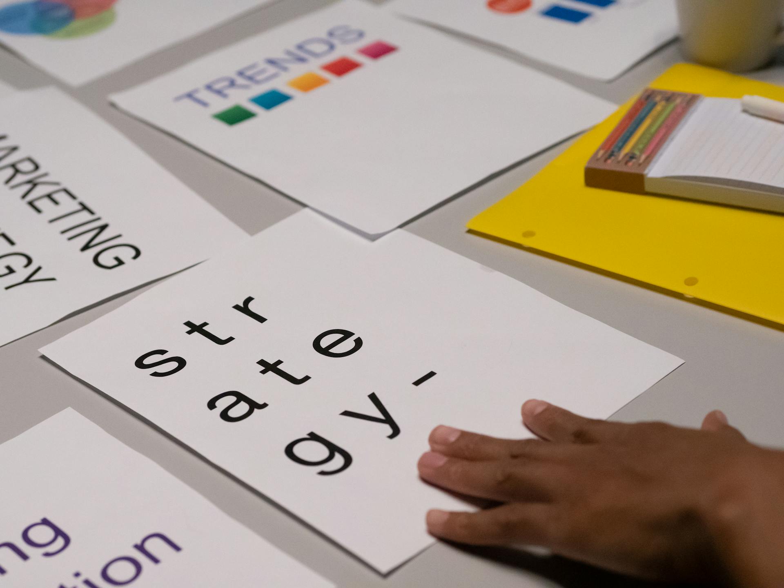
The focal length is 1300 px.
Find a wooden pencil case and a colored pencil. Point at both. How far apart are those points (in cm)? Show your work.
Wooden pencil case: pixel (638, 140), depth ≈ 86.5 cm
Colored pencil: pixel (623, 125), depth ≈ 88.5 cm
Gap in the image plane ≈ 1.4 cm
Depth gap = 88.5 − 86.5 = 2.0 cm
Total distance = √(gap in the image plane² + depth gap²) = √(1.4² + 2.0²) = 2.4 cm
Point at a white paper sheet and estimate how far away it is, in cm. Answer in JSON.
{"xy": [361, 365], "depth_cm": 74.7}
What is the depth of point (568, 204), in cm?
84.6
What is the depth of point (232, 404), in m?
0.731
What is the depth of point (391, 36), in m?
1.074
